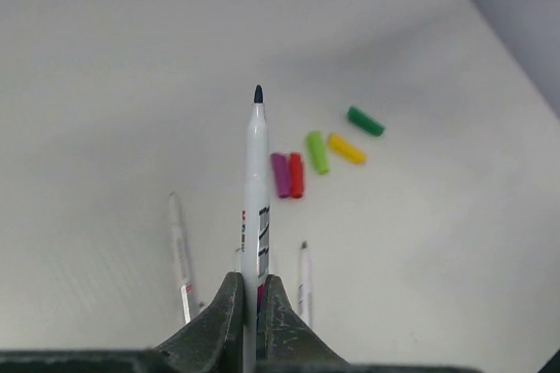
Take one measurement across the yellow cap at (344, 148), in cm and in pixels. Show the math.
Actual size ≈ 4.2 cm
Edges: (329, 138), (365, 162)
Size in the image = √((365 − 329)² + (162 − 138)²) = 43 px
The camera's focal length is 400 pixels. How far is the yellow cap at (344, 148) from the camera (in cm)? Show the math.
Distance = focal length × actual size ÷ size in the image = 400 × 4.2 ÷ 43 = 39.1 cm
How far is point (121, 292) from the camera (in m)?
0.280
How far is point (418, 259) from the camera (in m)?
0.377
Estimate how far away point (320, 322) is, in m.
0.322
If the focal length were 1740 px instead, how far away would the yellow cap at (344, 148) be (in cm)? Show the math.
Distance = focal length × actual size ÷ size in the image = 1740 × 4.2 ÷ 43 = 170.0 cm
